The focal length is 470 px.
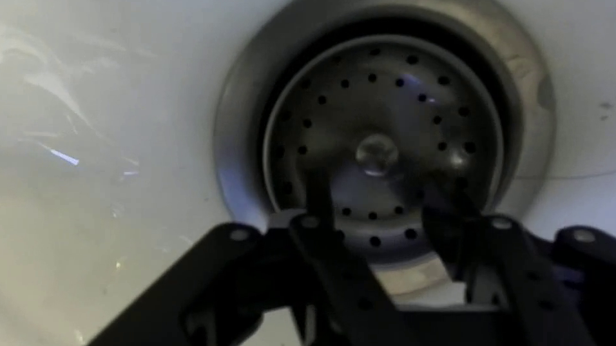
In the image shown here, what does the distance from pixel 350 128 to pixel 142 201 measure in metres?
0.075

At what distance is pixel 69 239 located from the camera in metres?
0.163

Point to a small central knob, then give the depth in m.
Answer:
(377,154), 0.158 m

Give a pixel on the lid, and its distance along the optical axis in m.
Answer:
[369,107], 0.152 m

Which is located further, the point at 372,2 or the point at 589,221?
the point at 589,221

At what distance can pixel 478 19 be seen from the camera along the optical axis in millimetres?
143

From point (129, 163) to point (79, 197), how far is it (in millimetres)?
22

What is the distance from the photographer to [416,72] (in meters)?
0.148

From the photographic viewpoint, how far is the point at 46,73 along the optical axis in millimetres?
142

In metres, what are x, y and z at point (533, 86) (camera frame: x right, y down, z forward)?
(0.071, -0.027, 0.151)

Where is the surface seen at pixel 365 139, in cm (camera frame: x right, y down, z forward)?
(1.9, -1.1, 15.6)

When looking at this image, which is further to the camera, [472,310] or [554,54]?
[554,54]

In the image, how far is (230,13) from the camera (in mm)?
139

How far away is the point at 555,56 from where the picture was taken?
0.484 feet

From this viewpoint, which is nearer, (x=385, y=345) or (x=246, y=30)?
(x=385, y=345)

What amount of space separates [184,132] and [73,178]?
0.041 meters

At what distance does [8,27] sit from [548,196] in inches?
7.12

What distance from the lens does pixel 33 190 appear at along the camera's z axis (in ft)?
0.512

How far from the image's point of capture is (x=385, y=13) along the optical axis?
0.141m

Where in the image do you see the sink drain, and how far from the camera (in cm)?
(240,125), 15.3 cm
